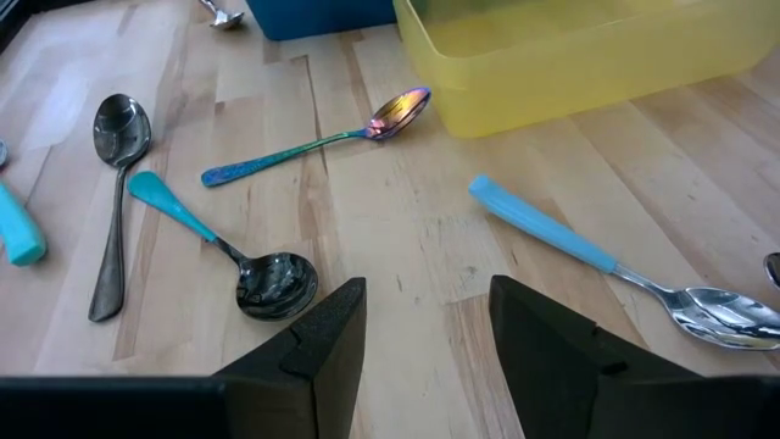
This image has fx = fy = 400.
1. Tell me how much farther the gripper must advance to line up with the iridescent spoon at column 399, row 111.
19.4 centimetres forward.
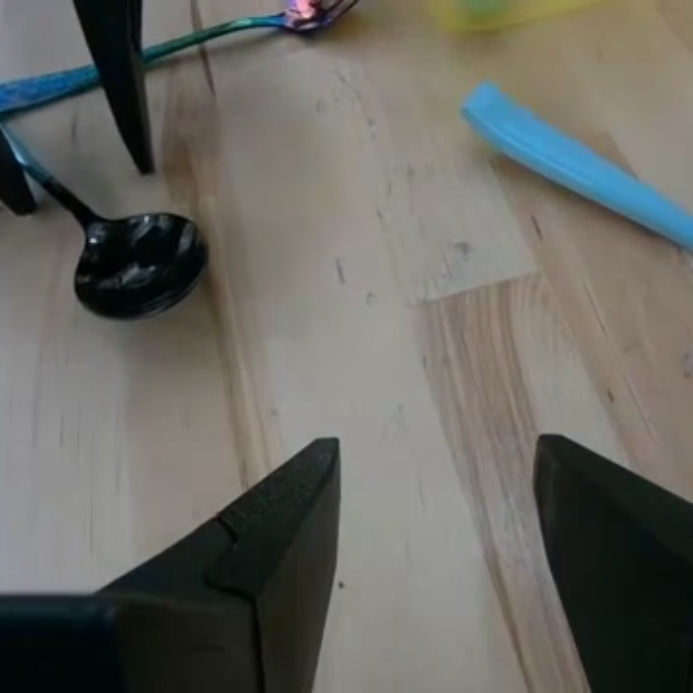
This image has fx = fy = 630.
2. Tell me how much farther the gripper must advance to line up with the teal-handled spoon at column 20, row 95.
17.0 centimetres forward.
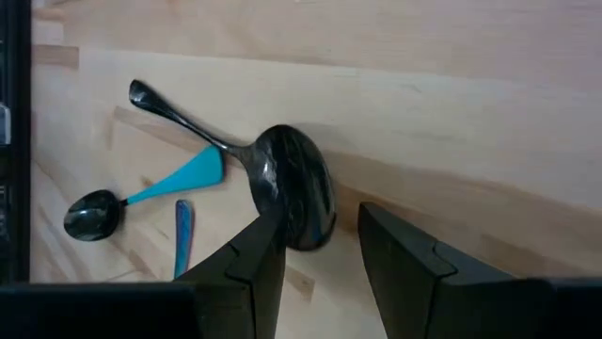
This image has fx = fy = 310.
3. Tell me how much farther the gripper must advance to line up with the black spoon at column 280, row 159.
2.3 centimetres forward.
